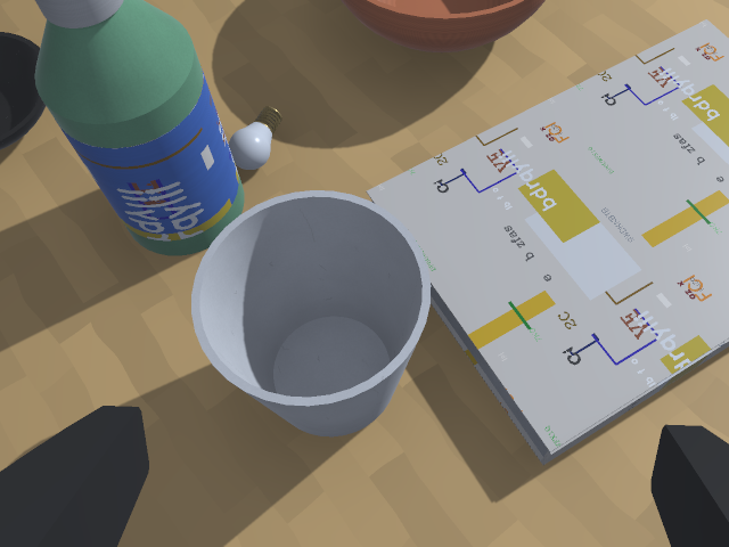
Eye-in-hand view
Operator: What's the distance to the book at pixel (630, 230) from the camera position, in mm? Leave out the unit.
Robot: 333
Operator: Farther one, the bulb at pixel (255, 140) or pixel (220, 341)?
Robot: bulb at pixel (255, 140)
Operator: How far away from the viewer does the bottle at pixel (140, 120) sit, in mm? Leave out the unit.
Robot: 275
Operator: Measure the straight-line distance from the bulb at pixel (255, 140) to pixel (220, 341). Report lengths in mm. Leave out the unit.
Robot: 139
